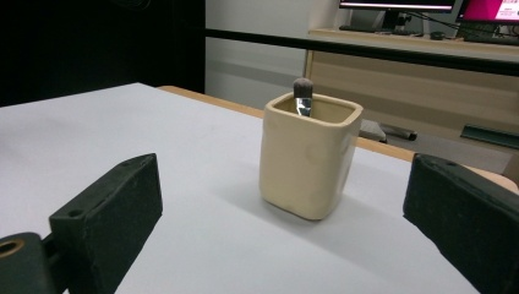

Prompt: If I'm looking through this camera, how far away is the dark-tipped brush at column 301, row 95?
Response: 11.2 in.

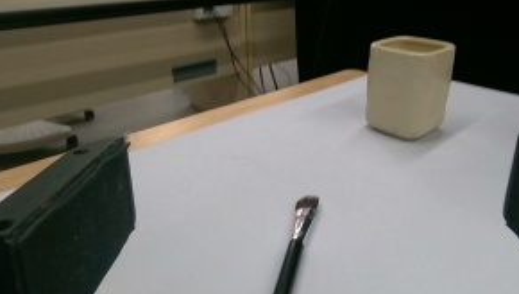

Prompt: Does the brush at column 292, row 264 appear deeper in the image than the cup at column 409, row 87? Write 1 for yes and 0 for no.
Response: 0

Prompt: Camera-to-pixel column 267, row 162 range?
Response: 17.0 in.

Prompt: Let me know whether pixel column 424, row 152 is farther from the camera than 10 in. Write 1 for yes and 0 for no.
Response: 1

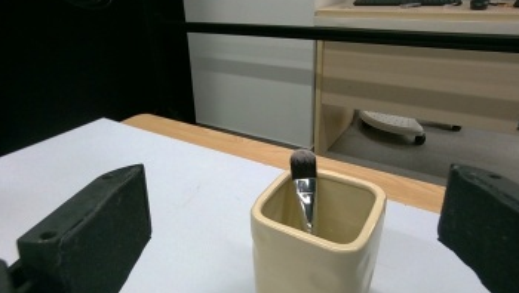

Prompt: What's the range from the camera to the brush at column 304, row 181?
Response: 9.9 in.

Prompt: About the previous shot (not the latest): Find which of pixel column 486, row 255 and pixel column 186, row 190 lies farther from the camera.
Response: Pixel column 186, row 190.

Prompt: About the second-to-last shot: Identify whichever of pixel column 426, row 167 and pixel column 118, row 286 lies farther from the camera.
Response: Pixel column 426, row 167.

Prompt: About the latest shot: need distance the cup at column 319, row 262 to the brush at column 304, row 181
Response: 2.9 in.

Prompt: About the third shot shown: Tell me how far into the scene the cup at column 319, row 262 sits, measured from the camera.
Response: 7.6 in.

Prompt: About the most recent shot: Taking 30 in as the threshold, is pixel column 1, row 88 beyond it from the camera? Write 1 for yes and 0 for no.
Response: 1

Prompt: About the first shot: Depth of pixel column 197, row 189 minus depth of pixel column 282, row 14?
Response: -44.2 in.

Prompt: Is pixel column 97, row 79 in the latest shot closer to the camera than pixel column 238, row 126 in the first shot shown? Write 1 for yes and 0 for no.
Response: 0

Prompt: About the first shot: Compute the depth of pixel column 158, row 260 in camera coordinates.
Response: 8.4 in.

